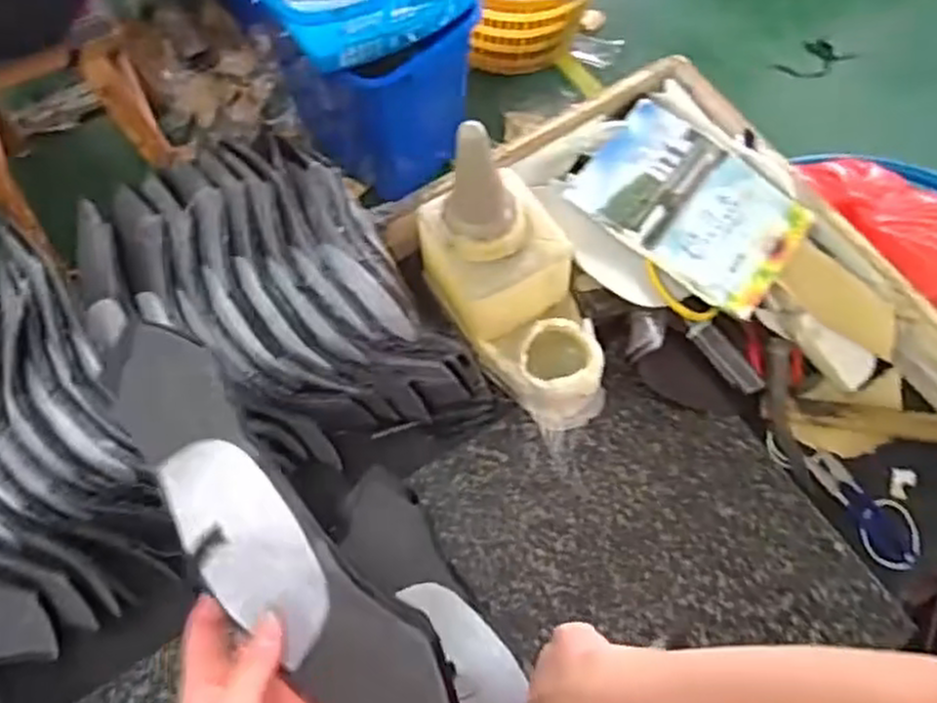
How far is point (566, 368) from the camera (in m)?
0.678
